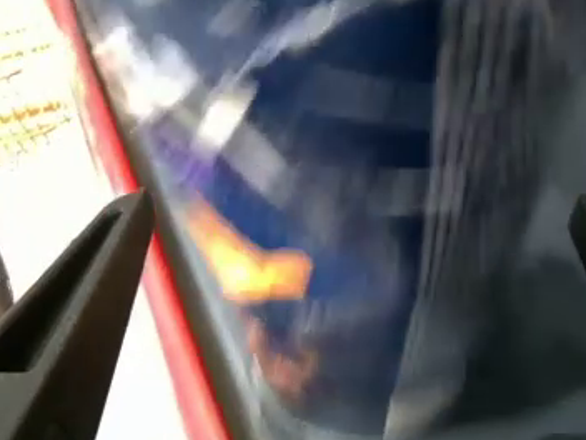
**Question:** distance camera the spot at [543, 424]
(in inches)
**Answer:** Approx. 6.4 inches

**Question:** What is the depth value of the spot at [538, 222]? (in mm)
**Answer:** Approx. 204 millimetres

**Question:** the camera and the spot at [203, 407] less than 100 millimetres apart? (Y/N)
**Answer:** N

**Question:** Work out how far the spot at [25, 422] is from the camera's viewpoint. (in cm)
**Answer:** Approx. 7.1 centimetres

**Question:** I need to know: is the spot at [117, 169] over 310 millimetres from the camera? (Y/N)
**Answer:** N

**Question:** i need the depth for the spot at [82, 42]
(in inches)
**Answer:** Approx. 11.5 inches

